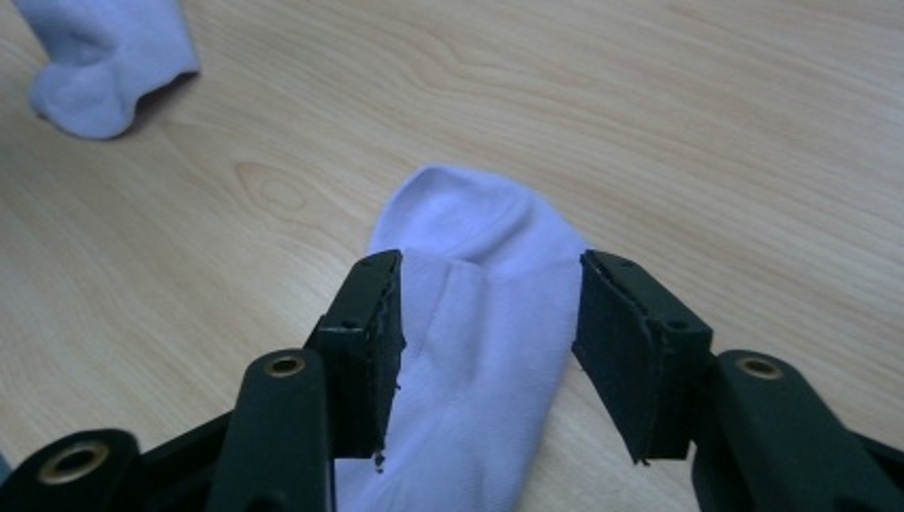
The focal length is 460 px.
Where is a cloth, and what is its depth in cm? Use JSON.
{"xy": [118, 43], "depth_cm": 25.7}
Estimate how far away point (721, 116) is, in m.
0.212
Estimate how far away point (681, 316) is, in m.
0.072
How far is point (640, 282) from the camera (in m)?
0.083
